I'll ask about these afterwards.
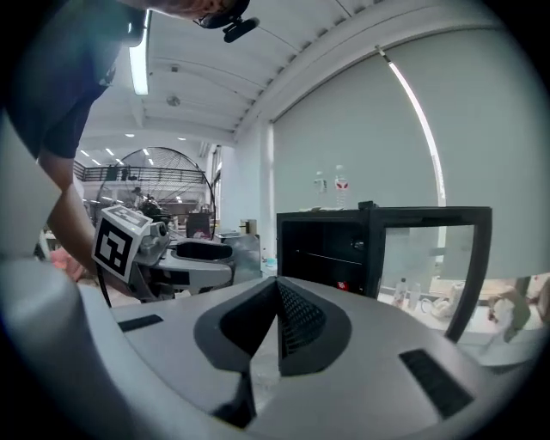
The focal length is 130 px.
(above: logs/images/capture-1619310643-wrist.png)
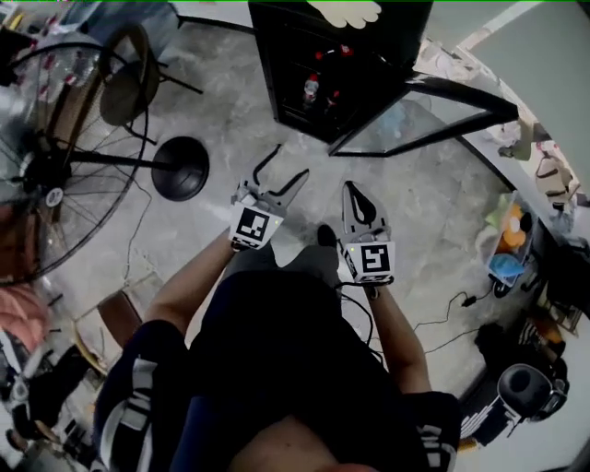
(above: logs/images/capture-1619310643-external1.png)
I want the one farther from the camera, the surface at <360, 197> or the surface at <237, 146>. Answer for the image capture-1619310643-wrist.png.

The surface at <237, 146>

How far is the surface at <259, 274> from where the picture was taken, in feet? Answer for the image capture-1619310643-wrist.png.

5.7 feet

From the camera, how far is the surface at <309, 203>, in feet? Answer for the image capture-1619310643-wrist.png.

4.5 feet

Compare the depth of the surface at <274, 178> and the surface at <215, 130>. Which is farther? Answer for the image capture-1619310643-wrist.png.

The surface at <215, 130>

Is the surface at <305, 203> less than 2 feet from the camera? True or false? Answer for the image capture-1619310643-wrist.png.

False

